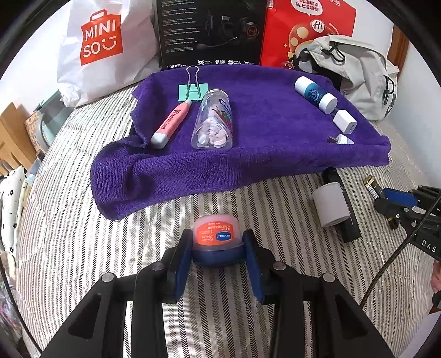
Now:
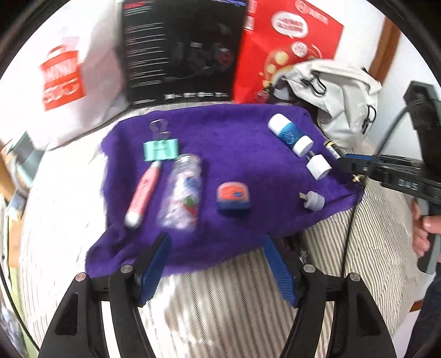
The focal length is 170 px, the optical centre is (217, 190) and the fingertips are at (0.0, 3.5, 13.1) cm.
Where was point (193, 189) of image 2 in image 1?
[226, 110]
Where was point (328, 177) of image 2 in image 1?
[354, 133]
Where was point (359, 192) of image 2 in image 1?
[387, 145]
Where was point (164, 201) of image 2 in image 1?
[195, 123]
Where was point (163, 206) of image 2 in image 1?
[193, 127]
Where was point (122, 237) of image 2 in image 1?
[145, 144]
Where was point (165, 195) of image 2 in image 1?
[197, 118]
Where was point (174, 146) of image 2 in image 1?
[206, 89]
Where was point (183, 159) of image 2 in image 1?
[215, 90]
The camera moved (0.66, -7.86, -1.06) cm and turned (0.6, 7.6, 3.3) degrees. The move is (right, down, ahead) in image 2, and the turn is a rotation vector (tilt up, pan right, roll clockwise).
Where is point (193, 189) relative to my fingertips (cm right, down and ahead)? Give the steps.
Match in image 1: (226, 110)
Lens distortion: too large to triangulate
Estimated depth ≈ 16.8 cm
Right of the camera = (x - centre x) · depth / focal length = (193 - 217) · 16.8 / 170 = -2.4 cm
Down from the camera = (y - centre y) · depth / focal length = (189 - 190) · 16.8 / 170 = -0.1 cm
From the fingertips = (right, down, depth) - fingertips = (-2.4, -0.1, 16.8) - (0.0, 3.5, 13.1) = (-2.4, -3.6, 3.7) cm
If I closed now, would that point be between the fingertips? no
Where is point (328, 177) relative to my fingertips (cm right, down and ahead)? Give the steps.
Match in image 1: (354, 133)
Lens distortion: too large to triangulate
Estimated depth ≈ 23.6 cm
Right of the camera ≈ 18.2 cm
Down from the camera ≈ -2.2 cm
From the fingertips = (right, down, depth) - fingertips = (18.2, -2.2, 23.6) - (0.0, 3.5, 13.1) = (18.2, -5.7, 10.5) cm
If I closed now, would that point be between the fingertips? no
